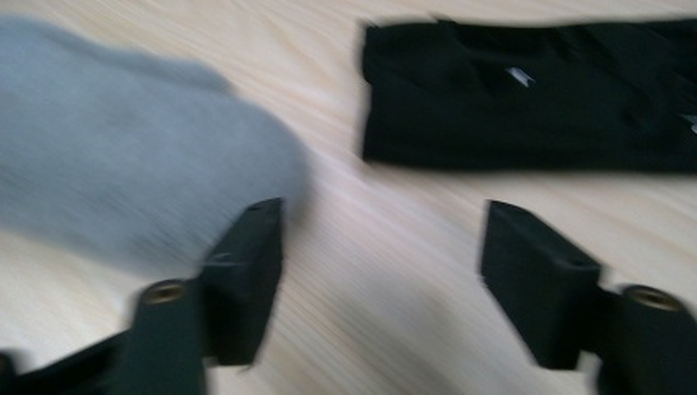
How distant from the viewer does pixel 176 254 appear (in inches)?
4.64

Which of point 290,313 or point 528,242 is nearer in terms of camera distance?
point 528,242

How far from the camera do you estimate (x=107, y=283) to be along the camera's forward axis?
13.3cm

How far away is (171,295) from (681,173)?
0.641 feet

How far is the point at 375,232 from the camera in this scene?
14.2 cm

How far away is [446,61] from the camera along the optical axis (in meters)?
0.166

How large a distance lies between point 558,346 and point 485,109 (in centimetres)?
10.3

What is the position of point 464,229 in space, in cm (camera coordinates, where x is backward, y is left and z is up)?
(-14.2, -4.6, -1.3)

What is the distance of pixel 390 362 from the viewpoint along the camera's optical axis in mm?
120

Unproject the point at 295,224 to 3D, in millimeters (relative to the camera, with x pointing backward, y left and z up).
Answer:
(-145, 21, -11)

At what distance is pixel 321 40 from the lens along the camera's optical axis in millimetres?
198

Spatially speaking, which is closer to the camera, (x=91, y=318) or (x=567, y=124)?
(x=91, y=318)

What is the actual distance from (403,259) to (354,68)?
10.5 centimetres

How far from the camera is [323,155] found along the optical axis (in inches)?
6.32

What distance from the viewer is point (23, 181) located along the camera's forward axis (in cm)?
13.4

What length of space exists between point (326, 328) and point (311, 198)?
5.2 cm

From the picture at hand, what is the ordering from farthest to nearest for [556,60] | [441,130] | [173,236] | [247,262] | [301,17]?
1. [301,17]
2. [556,60]
3. [441,130]
4. [173,236]
5. [247,262]

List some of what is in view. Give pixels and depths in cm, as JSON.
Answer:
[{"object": "black glove", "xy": [526, 99], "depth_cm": 15.3}]
